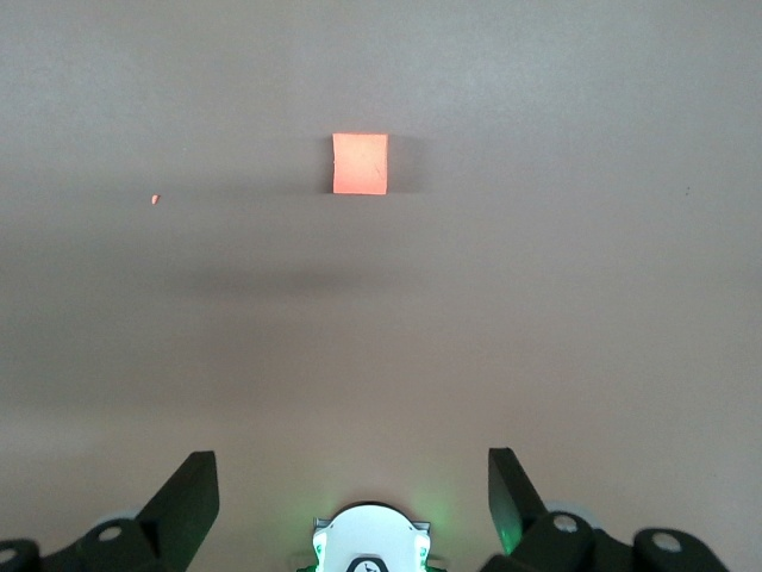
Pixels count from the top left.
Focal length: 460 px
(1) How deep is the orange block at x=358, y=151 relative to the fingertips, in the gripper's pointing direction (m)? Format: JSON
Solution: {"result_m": 0.375}
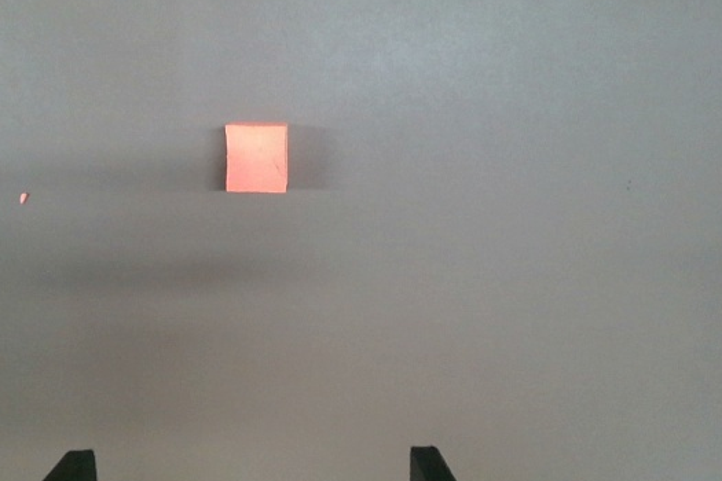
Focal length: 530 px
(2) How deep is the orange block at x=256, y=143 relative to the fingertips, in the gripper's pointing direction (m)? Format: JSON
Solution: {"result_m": 0.384}
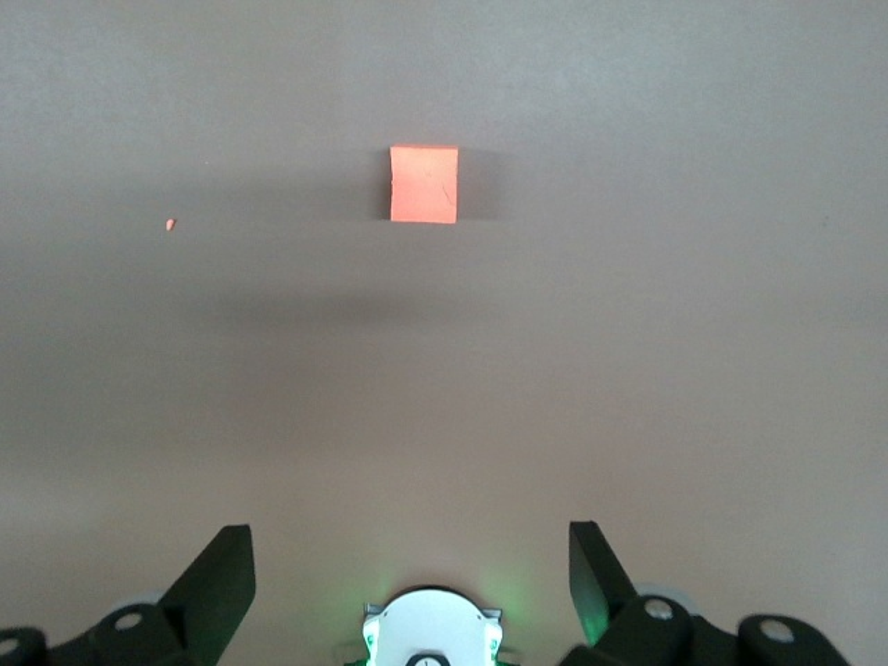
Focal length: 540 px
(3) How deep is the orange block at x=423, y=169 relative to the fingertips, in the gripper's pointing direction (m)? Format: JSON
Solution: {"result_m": 0.346}
